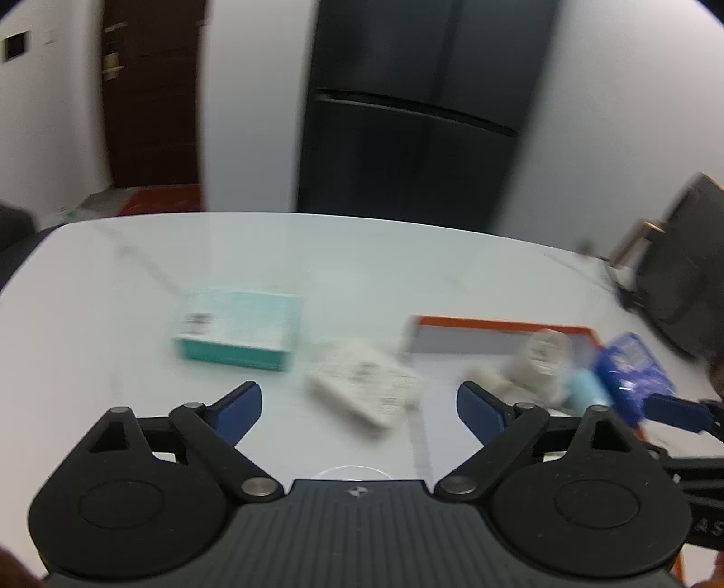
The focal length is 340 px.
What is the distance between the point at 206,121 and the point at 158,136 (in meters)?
1.086

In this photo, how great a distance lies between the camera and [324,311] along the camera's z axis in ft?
1.164

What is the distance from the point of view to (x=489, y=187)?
1279mm

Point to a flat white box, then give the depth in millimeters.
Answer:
[365,382], 269 millimeters

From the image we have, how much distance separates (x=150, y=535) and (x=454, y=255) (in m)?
0.490

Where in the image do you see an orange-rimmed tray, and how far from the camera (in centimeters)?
(498, 335), 32.7 centimeters

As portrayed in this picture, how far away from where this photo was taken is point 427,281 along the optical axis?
1.393 feet

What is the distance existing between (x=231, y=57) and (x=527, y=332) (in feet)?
3.665

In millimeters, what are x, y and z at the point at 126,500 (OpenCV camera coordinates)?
(-46, 37, 47)

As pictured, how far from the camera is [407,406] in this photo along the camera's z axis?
11.35 inches

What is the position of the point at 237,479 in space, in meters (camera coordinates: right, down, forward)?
(-0.026, 0.036, 0.062)

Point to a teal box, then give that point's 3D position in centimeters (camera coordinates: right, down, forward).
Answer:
(238, 330), at (-10.6, 1.7, 27.8)

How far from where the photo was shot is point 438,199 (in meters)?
1.300

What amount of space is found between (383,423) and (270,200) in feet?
3.734

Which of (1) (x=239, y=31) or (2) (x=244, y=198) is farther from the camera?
(2) (x=244, y=198)

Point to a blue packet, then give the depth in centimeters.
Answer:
(634, 367), 25.2 centimeters

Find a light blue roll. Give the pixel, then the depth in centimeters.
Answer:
(587, 390), 27.6 centimeters

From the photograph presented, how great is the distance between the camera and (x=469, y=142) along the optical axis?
1.132m

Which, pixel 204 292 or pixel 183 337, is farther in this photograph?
pixel 204 292

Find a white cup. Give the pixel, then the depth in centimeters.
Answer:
(545, 357), 29.7 centimeters

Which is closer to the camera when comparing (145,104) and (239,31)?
(239,31)

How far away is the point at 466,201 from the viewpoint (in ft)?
4.324

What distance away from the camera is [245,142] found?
1.021 m
